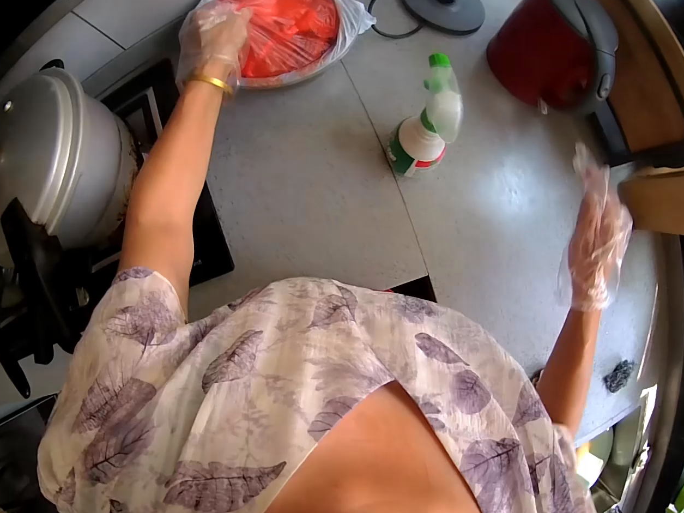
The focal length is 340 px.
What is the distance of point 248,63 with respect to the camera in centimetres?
37.6

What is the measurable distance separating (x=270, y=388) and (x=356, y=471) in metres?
0.07

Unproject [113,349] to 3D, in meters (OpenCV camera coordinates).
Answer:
(-0.130, 0.051, 0.156)

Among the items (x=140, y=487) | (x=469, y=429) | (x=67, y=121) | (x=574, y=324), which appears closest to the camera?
(x=140, y=487)

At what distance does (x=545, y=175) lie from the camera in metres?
0.50

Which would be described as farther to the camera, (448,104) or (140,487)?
(448,104)

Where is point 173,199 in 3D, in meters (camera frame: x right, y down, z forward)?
(-0.161, -0.060, 0.296)

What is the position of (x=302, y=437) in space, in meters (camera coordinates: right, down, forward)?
(-0.018, 0.088, 0.148)

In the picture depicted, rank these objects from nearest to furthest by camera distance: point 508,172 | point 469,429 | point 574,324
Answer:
point 469,429 → point 574,324 → point 508,172

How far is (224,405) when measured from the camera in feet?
0.52

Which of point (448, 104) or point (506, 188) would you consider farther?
point (506, 188)

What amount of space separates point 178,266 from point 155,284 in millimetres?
60

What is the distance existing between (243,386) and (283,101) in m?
0.47

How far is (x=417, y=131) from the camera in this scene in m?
0.38

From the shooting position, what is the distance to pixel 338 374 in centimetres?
19.4

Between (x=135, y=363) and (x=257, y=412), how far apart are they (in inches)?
3.05

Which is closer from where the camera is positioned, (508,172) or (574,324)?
(574,324)

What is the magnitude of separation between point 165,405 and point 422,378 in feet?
0.52

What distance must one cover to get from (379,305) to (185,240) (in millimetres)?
198

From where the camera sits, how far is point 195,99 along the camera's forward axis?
0.981ft

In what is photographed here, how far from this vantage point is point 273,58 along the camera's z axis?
0.39 meters

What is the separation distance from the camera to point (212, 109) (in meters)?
0.32

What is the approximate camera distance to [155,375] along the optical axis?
0.562ft
